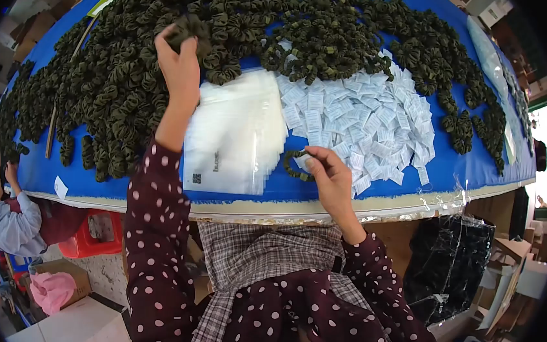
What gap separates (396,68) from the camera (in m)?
0.41

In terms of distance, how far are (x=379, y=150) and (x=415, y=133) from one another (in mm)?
133

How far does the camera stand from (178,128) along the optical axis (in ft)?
0.86

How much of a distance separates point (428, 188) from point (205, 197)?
58.1 centimetres

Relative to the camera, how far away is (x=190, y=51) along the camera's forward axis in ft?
0.74

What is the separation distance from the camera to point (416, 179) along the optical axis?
43.0 cm

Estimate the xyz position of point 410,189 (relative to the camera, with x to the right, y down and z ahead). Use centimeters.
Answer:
(35.9, 4.5, 42.5)

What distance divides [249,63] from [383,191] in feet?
1.49

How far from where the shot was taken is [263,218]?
0.42 metres

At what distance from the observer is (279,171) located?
41.7 centimetres

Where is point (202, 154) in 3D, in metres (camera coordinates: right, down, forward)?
(-0.156, -0.036, 0.416)

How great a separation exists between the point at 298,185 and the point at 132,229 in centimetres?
33.3

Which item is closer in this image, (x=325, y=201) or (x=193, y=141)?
(x=325, y=201)

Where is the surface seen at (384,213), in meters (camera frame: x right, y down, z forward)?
(0.269, 0.099, 0.414)

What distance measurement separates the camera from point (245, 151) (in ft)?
1.38

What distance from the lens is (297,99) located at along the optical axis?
0.42m

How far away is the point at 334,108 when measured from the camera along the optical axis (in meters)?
0.41

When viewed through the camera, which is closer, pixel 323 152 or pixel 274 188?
pixel 323 152

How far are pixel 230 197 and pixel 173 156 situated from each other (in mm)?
178

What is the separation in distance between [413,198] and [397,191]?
63mm
